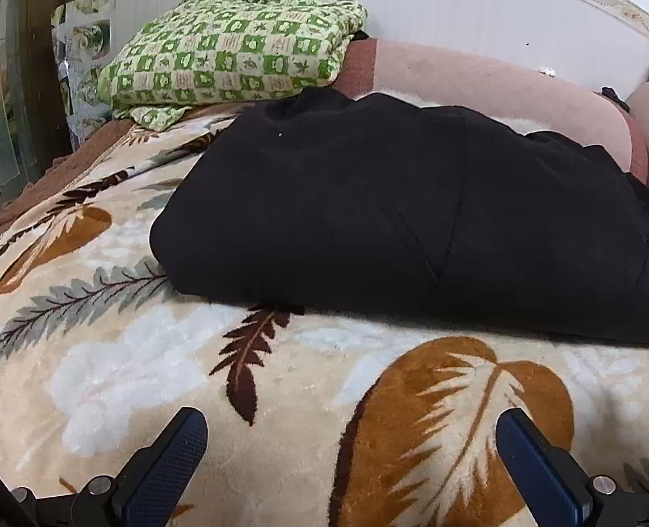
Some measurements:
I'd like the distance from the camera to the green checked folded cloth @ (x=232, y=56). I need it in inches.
About 20.3 inches.
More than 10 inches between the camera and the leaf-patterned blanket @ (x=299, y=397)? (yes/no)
No.
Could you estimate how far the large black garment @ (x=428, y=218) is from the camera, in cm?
About 17.3 centimeters.
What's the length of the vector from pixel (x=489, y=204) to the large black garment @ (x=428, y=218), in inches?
About 1.5 inches.
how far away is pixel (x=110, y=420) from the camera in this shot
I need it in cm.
About 13.6 centimeters.
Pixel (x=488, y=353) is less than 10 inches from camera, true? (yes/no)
Yes.
